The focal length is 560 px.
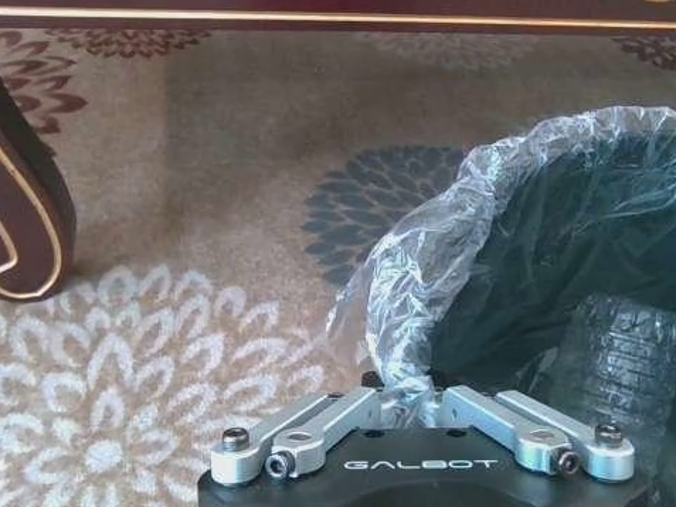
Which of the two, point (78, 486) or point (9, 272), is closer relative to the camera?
point (78, 486)

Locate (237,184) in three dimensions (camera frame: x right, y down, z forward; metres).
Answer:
(-0.137, -0.094, 0.782)

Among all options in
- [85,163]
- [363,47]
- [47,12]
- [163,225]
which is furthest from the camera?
[363,47]

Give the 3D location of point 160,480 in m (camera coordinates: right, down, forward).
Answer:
(-0.155, 0.200, 0.501)

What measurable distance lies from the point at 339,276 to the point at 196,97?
1.433ft

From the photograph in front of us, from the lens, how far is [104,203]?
0.73 m

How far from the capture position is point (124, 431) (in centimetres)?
52.9

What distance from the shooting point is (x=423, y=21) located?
47.1cm

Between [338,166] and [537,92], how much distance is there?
0.47 meters

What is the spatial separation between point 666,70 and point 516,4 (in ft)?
3.02

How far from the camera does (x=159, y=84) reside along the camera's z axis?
93.9cm

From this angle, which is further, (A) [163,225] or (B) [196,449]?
(A) [163,225]

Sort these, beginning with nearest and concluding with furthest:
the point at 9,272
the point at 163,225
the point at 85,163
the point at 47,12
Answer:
the point at 47,12
the point at 9,272
the point at 163,225
the point at 85,163

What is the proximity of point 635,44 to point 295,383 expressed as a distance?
1175mm

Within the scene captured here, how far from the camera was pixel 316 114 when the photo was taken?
0.92m

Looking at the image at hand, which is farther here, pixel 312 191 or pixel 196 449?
pixel 312 191

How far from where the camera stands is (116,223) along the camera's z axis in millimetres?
713

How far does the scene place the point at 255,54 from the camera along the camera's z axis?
1.04 meters

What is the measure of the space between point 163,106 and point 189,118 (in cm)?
5.0

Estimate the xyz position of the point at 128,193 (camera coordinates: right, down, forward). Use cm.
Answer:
(-27.4, -7.9, 75.1)

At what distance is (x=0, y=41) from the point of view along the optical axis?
38.66 inches

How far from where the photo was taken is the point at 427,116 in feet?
3.11

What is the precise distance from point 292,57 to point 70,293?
61.9 cm
